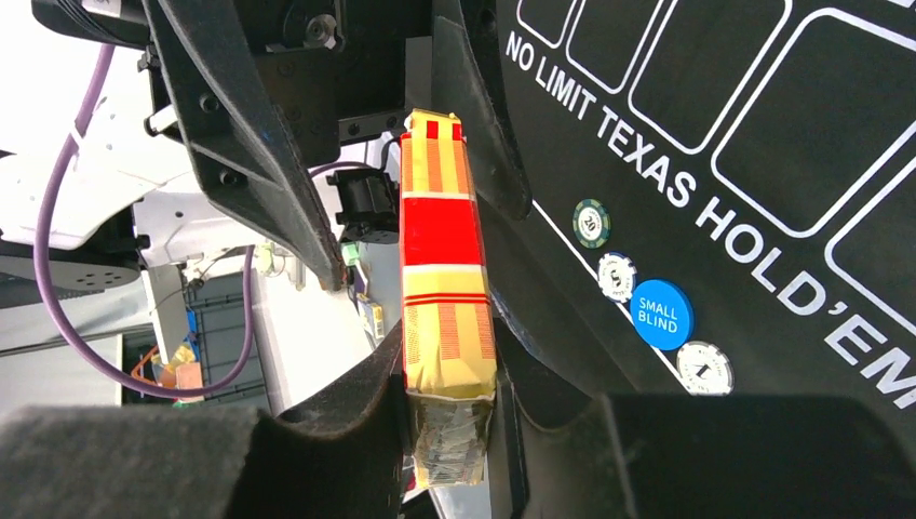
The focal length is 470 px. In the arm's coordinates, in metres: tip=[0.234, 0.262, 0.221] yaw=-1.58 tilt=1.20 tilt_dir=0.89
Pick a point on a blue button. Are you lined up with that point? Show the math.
Blue button: pixel (659, 305)
Spot straight below the gripper: (806, 253)
Error right in the picture ≈ -0.085 m
Error up in the picture ≈ -0.054 m
Picture right, in the arm's axes = (cos(yaw), sin(yaw)) = (cos(-1.58), sin(-1.58)) = (-0.009, -1.000)
Picture up, in the arm's axes = (-sin(yaw), cos(yaw)) = (1.000, -0.009)
Move = error right × picture right + error up × picture up = -0.085 × (-0.009, -1.000) + (-0.054) × (1.000, -0.009) = (-0.053, 0.085) m
Target = tip + move = (0.234, 0.262) + (-0.053, 0.085) = (0.181, 0.347) m
Length of the move = √((-0.053)² + 0.085²) = 0.100 m
Lined up (within 0.02 m)? 0.100 ≥ 0.02, so no
